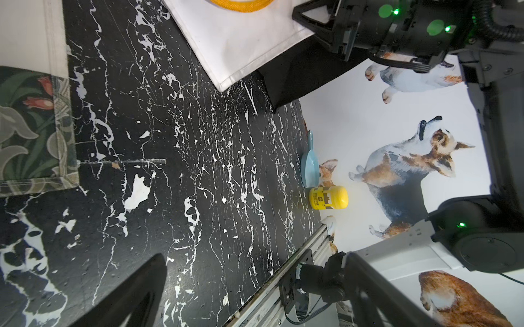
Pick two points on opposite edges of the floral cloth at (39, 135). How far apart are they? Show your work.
Real size ≈ 10.4 cm
Edge pixels: (39, 72), (39, 192)
Size in pixels = 192 − 72 = 120 px
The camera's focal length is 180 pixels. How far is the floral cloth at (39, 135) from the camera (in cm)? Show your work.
Distance from the camera = focal length × real size / size in pixels = 180 × 10.4 / 120 = 15.6 cm
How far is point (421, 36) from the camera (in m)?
0.211
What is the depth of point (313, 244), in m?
0.618
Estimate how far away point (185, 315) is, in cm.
25.2
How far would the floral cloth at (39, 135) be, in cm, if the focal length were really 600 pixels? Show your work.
Distance from the camera = focal length × real size / size in pixels = 600 × 10.4 / 120 = 52.0 cm
